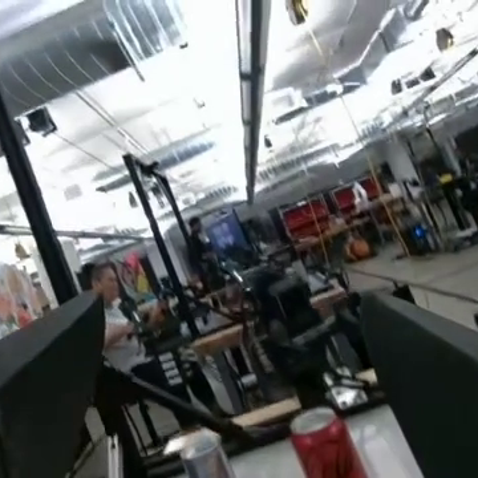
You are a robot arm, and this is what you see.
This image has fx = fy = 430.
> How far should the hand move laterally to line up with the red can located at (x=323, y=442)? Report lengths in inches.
For the red can located at (x=323, y=442): 5 inches to the right.
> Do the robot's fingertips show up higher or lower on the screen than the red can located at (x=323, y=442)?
The robot's fingertips are higher in the image.
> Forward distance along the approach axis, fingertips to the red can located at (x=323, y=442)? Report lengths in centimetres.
Approx. 26 centimetres.
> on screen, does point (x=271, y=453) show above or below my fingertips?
In the photo, point (x=271, y=453) is below the fingertips.
